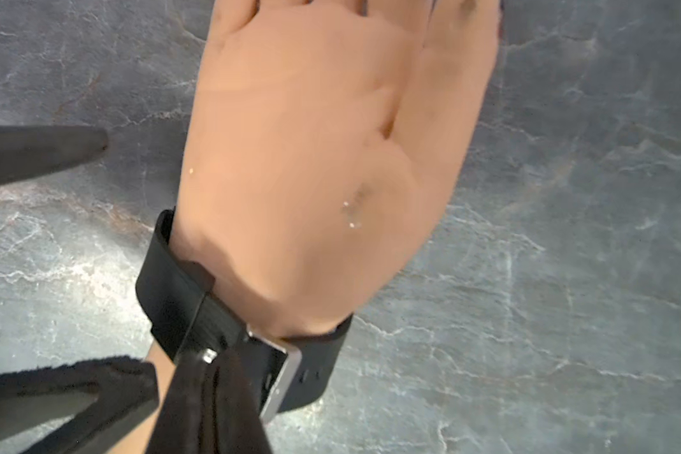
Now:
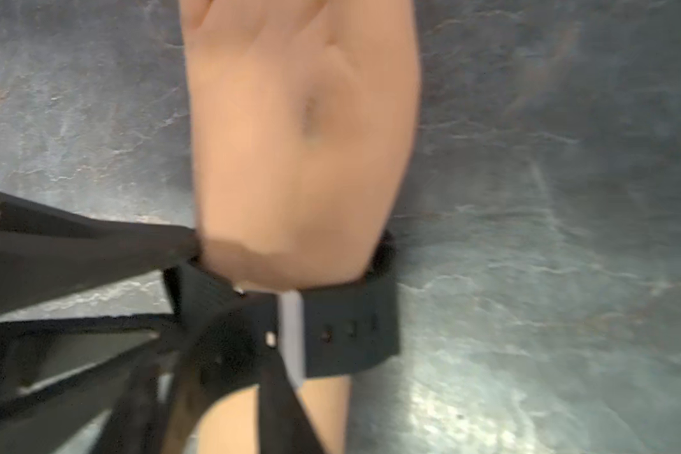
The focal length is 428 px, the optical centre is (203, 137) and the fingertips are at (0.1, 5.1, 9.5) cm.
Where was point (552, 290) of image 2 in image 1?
[492, 352]
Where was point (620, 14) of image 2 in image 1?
[603, 166]
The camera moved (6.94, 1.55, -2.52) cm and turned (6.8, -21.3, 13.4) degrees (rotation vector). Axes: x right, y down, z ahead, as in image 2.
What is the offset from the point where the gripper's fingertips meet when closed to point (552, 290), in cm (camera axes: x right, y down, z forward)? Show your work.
In image 1: (492, 352)
Lens distortion: small
Without the rotation = (492, 352) rotated by (-6.8, 21.3, -13.4) degrees = (962, 409)
Parallax in x = 962 - 552 = 410 px
Pixels from centre = 962 - 203 = 759 px
Depth = (focal length × move right - pixels from centre × move ahead) / parallax = (428 × 6.94 - 759 × (-2.52)) / 410 = (2970.32 - (-1912.68)) / 410 = 4883 / 410 = 11.9 cm
Right of the camera ≈ 9.7 cm
Down from the camera ≈ 4.0 cm
Offset = (right, down, depth) - fingertips = (9.7, 4.0, 11.9) - (0.1, 5.1, 9.5) = (9.6, -1.1, 2.4) cm
Between the fingers? no
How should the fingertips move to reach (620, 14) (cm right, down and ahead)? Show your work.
In image 1: (603, 166)
Lens distortion: small
Without the rotation = (603, 166) rotated by (-6.8, 21.3, -13.4) degrees = (1095, 69)
Parallax in x = 1095 - 620 = 475 px
Pixels from centre = 1095 - 203 = 892 px
Depth = (focal length × move right - pixels from centre × move ahead) / parallax = (428 × 6.94 - 892 × (-2.52)) / 475 = (2970.32 - (-2247.84)) / 475 = 5218.16 / 475 = 11.0 cm
Right of the camera ≈ 10.7 cm
Down from the camera ≈ -2.9 cm
Offset = (right, down, depth) - fingertips = (10.7, -2.9, 11.0) - (0.1, 5.1, 9.5) = (10.6, -8.0, 1.5) cm
Between the fingers? no
